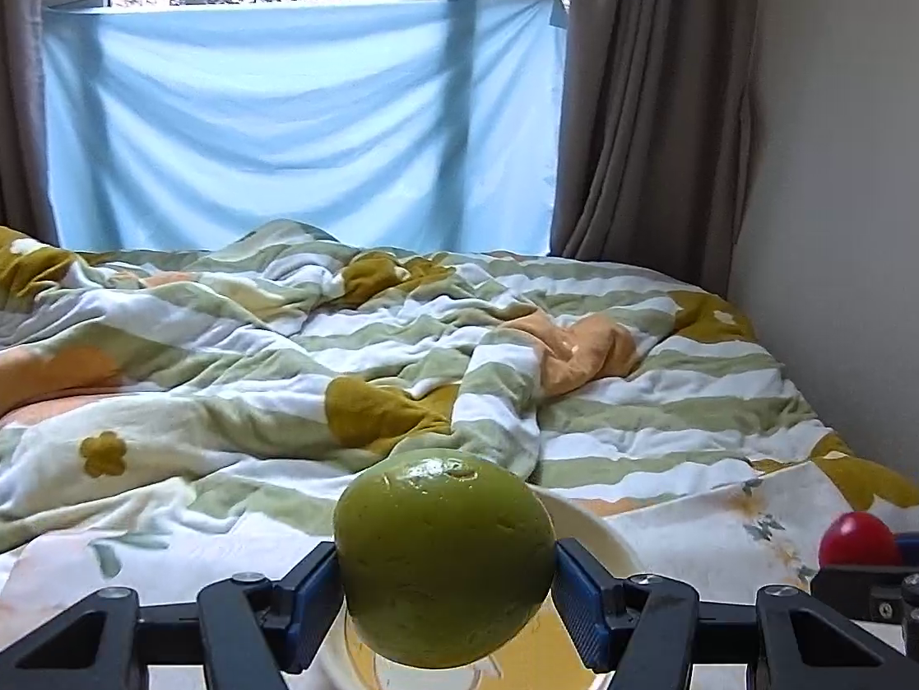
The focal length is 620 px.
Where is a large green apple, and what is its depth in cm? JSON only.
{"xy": [447, 561], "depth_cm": 11.9}
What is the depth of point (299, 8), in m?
1.150
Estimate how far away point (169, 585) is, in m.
0.353
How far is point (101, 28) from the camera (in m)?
1.074
